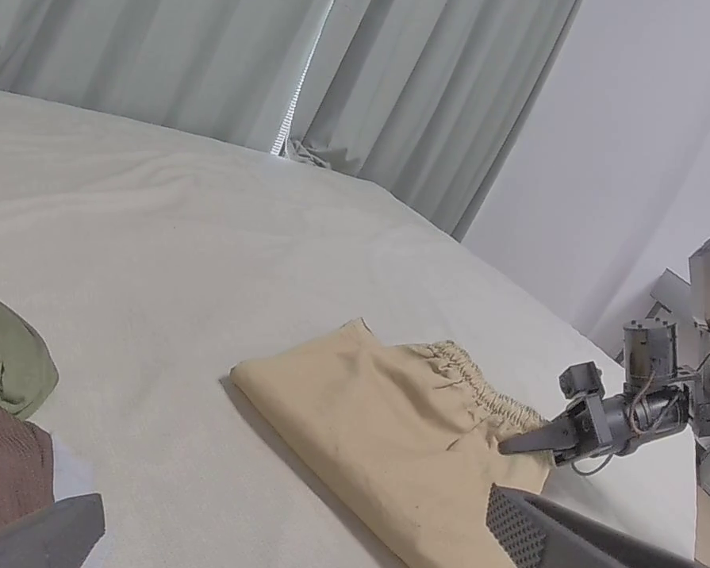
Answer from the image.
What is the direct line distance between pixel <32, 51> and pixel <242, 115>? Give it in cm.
65.8 cm
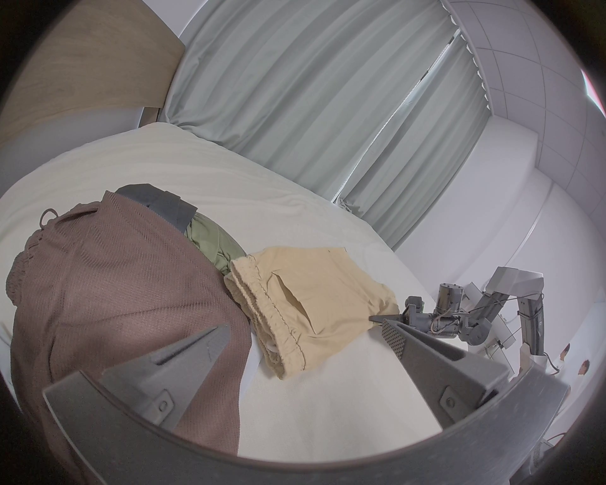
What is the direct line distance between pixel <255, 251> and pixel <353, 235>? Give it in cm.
70.3 cm
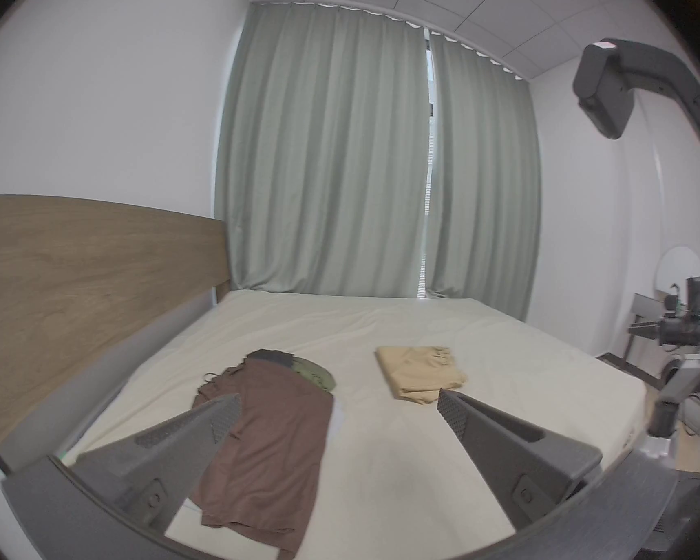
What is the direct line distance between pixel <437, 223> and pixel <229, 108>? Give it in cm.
170.5 cm
